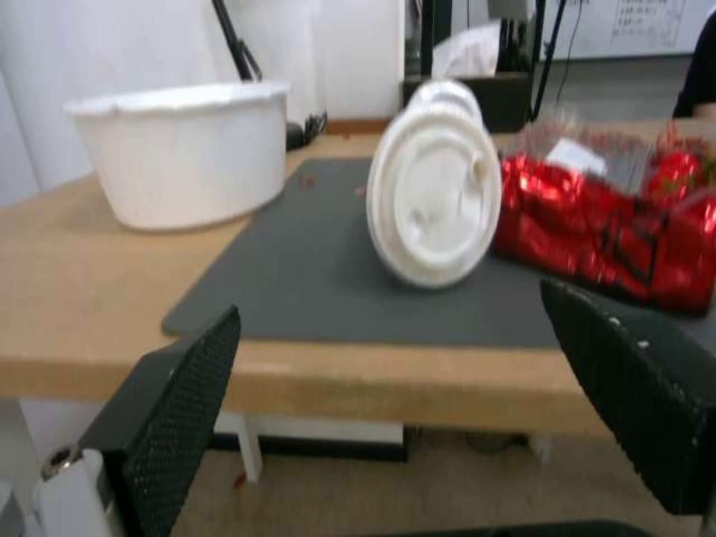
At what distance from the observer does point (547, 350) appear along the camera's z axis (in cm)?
19.1

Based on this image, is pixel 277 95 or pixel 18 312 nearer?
pixel 18 312

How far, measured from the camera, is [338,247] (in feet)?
1.026

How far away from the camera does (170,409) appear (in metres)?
0.078

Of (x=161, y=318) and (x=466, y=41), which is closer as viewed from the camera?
(x=161, y=318)

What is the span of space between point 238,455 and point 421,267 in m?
1.120

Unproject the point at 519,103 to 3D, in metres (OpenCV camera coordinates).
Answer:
(0.298, -0.233, 0.663)

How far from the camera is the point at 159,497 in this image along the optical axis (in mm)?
74

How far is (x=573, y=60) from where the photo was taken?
2381 mm

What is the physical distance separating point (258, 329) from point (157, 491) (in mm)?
153

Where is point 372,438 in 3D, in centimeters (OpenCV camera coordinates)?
(5.0, 38.9, 113.9)

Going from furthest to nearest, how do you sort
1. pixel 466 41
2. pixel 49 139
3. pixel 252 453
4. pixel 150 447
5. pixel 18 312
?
1. pixel 252 453
2. pixel 49 139
3. pixel 466 41
4. pixel 18 312
5. pixel 150 447

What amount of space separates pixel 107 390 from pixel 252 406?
9.3cm

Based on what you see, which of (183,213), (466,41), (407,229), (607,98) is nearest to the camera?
(407,229)

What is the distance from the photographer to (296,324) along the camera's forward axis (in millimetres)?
227

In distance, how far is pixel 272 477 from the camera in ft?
3.613

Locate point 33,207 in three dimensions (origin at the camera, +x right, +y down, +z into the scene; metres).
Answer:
(-0.414, -0.063, 0.463)

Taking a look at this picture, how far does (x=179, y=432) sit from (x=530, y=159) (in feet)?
0.879

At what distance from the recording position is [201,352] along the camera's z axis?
0.092 meters

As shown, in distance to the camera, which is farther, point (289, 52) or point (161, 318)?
point (289, 52)

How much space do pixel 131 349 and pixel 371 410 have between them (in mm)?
149

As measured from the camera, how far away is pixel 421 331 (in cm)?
21.2

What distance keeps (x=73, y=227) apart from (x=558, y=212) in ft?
1.548
